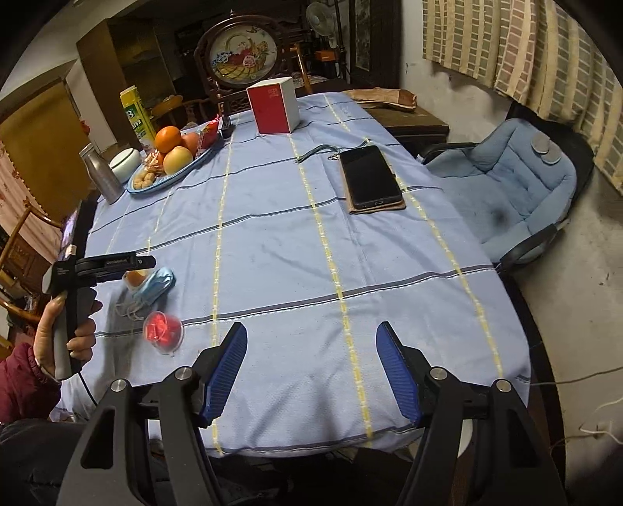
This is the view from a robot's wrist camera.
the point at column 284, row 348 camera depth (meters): 0.24
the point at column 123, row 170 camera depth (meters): 0.54
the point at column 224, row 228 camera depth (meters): 0.36
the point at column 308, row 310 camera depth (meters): 0.26
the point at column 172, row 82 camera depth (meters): 2.10
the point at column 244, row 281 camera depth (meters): 0.30
